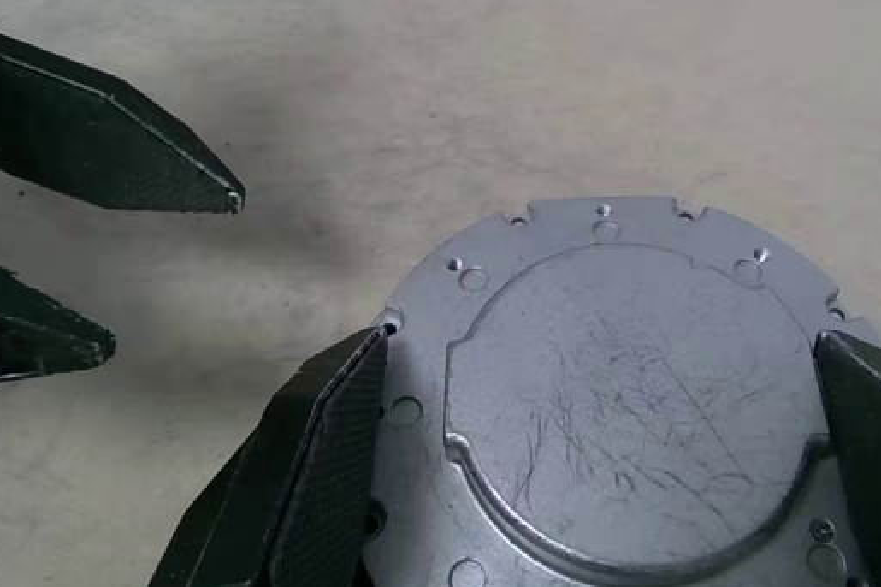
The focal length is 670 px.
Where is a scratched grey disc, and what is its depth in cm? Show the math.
Location: (606, 486)
Endpoints: (382, 431), (825, 431)
Span in the image = 825 - 382 = 443 px
True span ≈ 6.3 cm
Depth = focal length * true span / span in the image = 670 * 6.3 / 443 = 9.5 cm
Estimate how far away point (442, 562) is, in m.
0.09
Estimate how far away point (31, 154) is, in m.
0.12
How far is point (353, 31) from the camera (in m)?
0.23
